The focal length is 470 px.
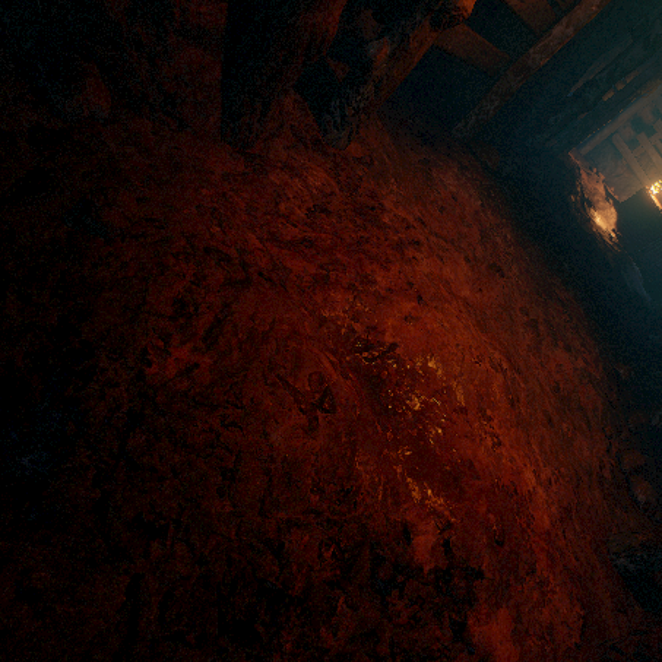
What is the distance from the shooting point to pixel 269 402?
2.00 meters

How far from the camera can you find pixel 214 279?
221 cm

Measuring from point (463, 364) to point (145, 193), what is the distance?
2.13m

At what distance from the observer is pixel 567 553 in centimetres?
294

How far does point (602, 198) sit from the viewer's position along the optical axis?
497 inches

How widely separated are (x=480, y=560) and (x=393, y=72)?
327cm

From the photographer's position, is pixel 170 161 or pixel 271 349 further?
pixel 170 161

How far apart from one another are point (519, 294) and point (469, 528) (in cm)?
332

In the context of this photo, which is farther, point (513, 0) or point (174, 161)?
point (513, 0)

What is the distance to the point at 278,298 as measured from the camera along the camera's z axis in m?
2.45

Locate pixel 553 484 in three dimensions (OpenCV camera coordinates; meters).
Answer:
(1.79, 1.24, 3.52)

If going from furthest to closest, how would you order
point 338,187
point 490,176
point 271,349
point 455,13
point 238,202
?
point 490,176 > point 338,187 > point 455,13 > point 238,202 > point 271,349

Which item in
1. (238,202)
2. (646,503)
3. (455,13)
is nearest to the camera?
(238,202)

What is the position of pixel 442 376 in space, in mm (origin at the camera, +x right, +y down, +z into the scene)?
(723, 303, 2968)

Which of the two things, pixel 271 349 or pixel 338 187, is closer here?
pixel 271 349

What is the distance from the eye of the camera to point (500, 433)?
9.76 ft

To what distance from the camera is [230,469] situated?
1812 millimetres

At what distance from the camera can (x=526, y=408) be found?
12.7 ft

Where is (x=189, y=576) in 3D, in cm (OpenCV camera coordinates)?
(-49, 85, 157)

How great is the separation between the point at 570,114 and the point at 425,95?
11.3ft

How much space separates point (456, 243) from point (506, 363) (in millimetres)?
1385

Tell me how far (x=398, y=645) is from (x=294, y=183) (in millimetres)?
2833

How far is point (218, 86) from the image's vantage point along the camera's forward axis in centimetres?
285
